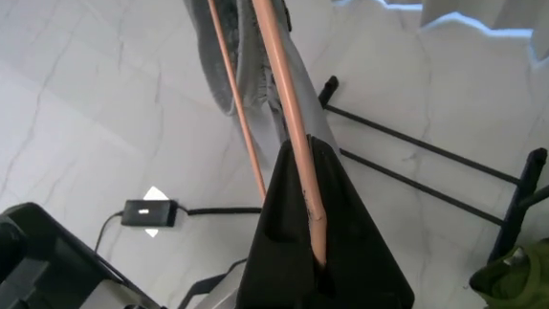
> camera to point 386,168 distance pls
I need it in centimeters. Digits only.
104.8
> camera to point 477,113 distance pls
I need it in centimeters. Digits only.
104.5
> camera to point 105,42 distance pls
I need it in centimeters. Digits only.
172.0
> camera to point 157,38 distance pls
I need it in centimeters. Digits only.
163.7
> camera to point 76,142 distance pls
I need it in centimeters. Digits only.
144.4
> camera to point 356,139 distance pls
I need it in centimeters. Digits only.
112.4
